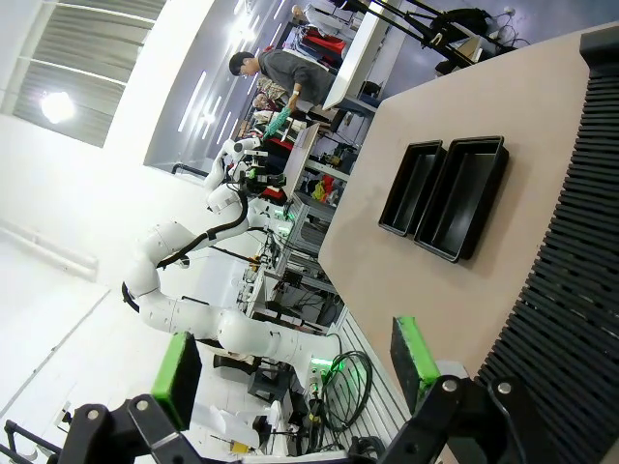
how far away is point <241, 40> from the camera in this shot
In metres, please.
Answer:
5.735 metres
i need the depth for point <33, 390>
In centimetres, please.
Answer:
217.1 centimetres
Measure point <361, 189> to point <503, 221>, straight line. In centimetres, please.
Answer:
61.7 centimetres
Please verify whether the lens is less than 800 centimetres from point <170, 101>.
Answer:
yes
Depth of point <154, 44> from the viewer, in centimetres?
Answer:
372.3 centimetres
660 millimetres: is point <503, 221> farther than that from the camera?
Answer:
no
